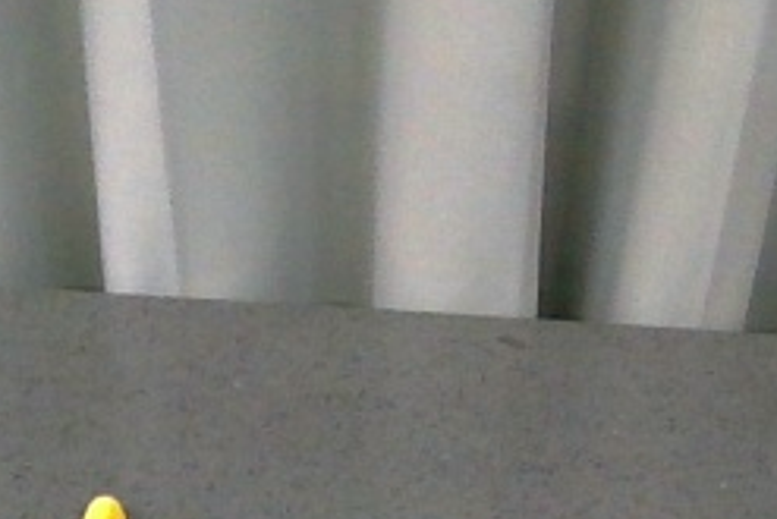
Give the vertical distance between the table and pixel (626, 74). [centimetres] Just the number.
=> 13.5
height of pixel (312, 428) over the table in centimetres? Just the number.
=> 0.0
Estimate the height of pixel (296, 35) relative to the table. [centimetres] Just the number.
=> 14.6
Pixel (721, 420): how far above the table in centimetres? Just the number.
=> 0.0
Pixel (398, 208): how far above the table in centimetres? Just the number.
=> 6.2
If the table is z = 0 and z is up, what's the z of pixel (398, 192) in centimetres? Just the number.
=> 7.1
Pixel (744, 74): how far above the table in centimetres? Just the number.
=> 14.8
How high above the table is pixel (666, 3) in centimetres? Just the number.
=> 17.5
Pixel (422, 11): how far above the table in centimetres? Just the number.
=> 16.6
